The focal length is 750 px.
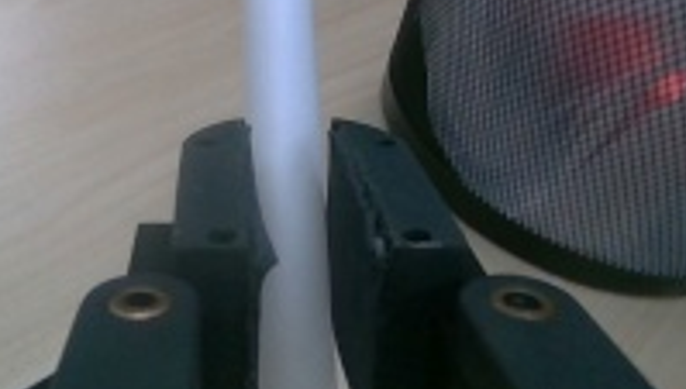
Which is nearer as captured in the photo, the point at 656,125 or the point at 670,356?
the point at 656,125

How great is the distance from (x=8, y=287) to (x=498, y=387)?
216 mm

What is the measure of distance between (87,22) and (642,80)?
0.811 ft

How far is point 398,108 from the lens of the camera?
35.5 cm

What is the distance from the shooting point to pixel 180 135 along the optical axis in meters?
0.32

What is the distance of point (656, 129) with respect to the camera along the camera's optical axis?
0.28 metres

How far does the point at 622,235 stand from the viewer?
0.31 m

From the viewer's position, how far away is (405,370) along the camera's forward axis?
8.4 cm

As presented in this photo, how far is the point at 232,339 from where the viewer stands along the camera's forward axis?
78mm

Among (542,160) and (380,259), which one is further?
(542,160)

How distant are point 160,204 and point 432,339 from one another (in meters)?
0.22

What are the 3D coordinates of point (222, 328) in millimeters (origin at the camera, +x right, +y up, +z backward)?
(-13, -14, -78)

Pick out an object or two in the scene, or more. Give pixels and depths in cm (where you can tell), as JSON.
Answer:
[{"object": "mesh", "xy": [625, 70]}, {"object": "tube", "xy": [287, 122], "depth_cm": 10.4}]

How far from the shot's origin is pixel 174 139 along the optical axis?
1.036 feet

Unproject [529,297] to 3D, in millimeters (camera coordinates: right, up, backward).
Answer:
(18, -10, -78)

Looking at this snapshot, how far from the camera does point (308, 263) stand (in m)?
0.10

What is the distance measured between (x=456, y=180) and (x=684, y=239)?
0.280 ft

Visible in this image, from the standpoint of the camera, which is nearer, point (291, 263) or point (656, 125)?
point (291, 263)
